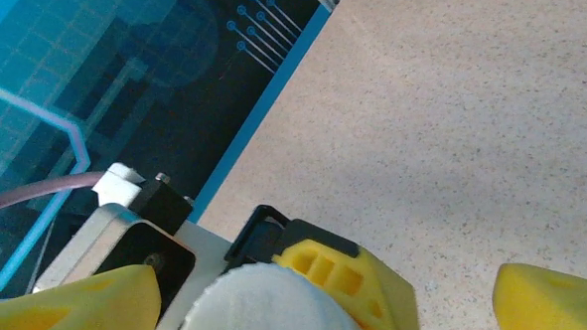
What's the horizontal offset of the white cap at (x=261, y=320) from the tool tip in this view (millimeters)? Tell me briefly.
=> About 16 millimetres left.
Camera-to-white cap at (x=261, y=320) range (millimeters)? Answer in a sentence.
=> I'd say 96 millimetres.
